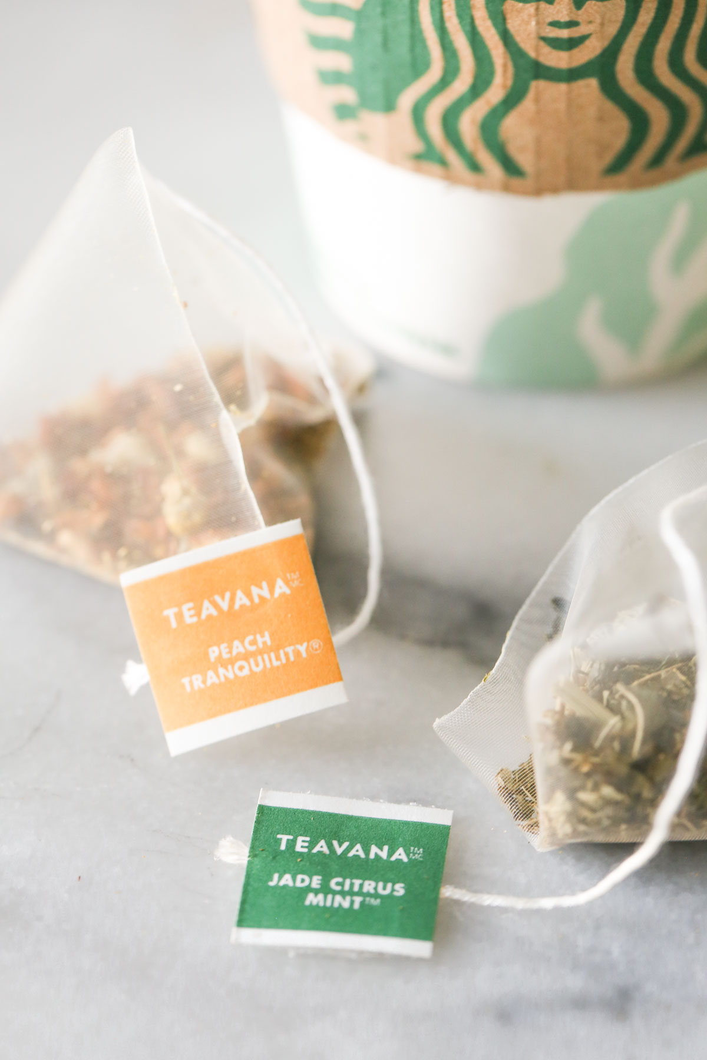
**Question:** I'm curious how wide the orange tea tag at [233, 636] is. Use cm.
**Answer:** roughly 3.0 centimetres

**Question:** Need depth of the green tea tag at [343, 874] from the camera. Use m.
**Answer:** roughly 0.190 metres

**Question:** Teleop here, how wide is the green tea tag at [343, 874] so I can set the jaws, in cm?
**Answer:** roughly 2.5 centimetres

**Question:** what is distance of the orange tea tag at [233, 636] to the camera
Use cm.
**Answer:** roughly 19.7 centimetres

